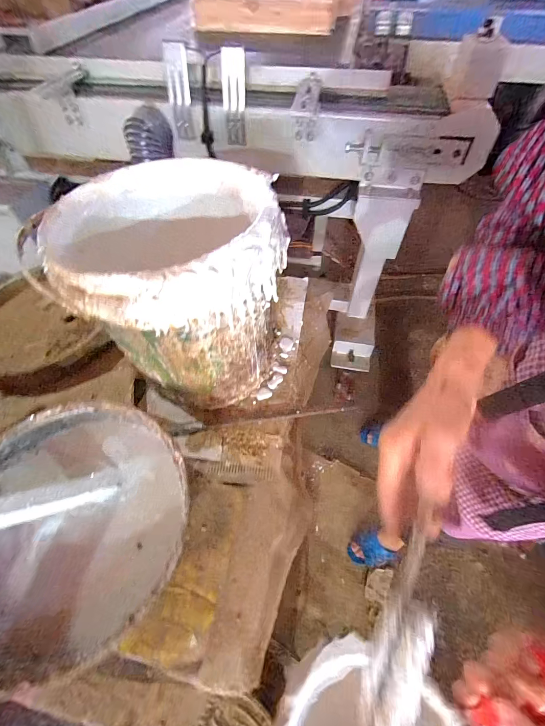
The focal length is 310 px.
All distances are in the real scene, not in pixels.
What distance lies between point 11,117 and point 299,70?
78.3cm

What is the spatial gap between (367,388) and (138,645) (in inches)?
42.89

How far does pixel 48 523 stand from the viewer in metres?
0.362

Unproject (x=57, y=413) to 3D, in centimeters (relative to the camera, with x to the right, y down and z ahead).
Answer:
(-27.8, 6.5, 39.8)

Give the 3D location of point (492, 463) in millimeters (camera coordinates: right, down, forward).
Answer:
(335, 153, 468)

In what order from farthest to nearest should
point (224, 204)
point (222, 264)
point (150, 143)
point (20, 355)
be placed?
point (150, 143) > point (20, 355) > point (224, 204) > point (222, 264)

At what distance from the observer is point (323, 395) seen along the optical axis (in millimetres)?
1217

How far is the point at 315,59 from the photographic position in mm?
1027

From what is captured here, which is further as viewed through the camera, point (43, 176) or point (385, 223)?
point (43, 176)

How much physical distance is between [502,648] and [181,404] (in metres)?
0.455

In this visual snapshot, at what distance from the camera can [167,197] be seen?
0.440 m

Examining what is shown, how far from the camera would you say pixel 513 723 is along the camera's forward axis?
9.64 inches

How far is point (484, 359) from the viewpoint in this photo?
270 millimetres

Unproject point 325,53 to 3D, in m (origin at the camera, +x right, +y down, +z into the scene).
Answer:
(0.177, -1.022, 1.016)

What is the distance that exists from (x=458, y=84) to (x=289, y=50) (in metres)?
0.624

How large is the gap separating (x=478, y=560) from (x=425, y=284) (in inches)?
45.65

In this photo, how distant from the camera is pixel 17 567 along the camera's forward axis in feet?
1.115

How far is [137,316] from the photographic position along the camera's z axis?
0.294 meters

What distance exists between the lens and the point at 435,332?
4.533 ft

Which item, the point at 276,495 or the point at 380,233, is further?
the point at 380,233

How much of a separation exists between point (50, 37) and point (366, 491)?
6.015 feet

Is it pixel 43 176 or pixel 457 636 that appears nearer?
pixel 457 636

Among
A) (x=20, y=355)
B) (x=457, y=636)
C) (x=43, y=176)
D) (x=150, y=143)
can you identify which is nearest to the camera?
(x=20, y=355)
